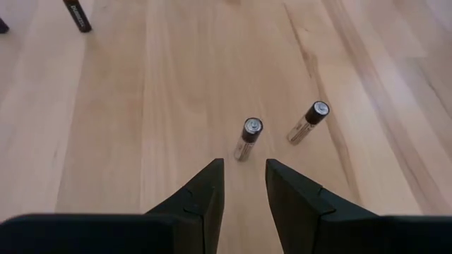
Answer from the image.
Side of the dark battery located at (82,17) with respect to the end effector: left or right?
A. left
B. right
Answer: A
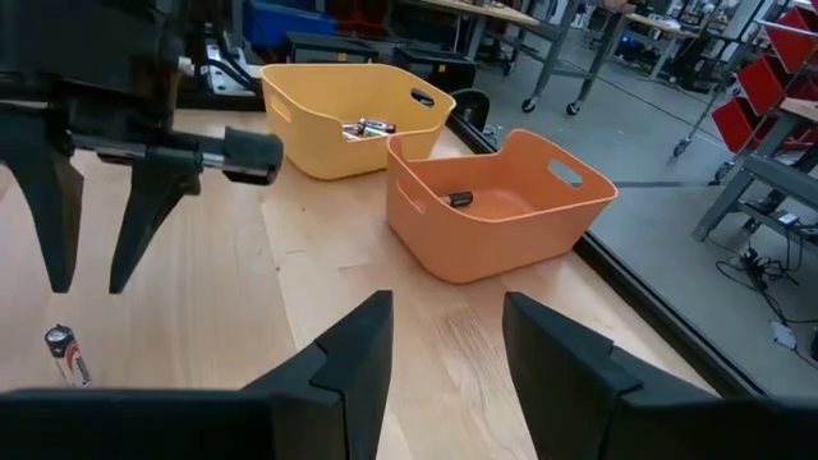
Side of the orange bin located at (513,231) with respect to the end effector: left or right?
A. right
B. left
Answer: A
